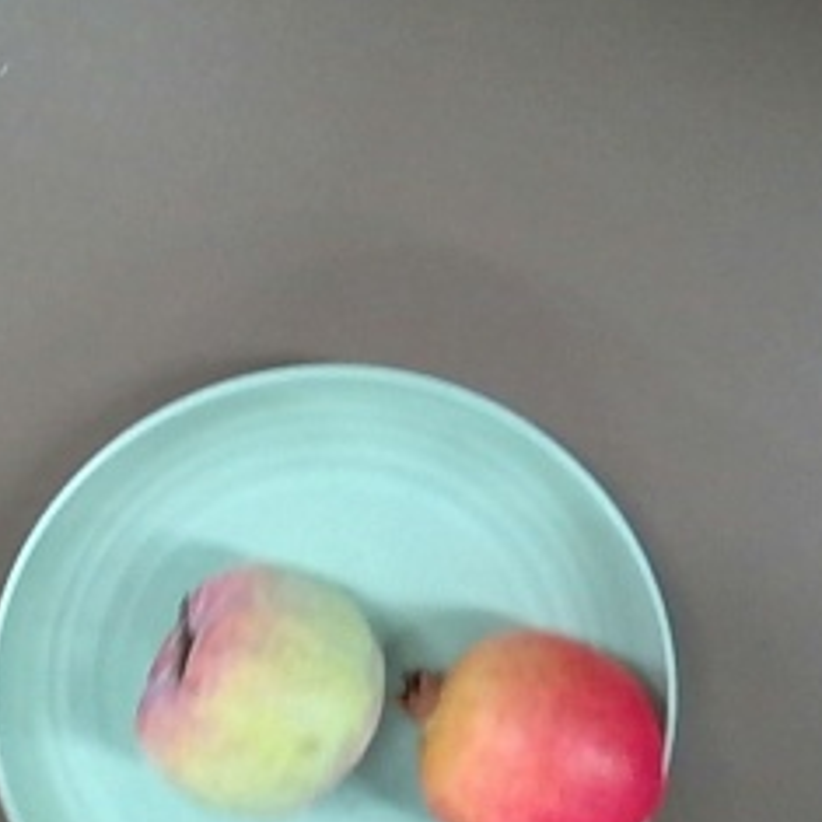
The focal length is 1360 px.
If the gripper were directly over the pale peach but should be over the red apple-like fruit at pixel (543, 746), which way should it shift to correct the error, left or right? right
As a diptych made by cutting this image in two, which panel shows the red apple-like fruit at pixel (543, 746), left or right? right
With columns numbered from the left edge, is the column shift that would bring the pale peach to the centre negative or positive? positive
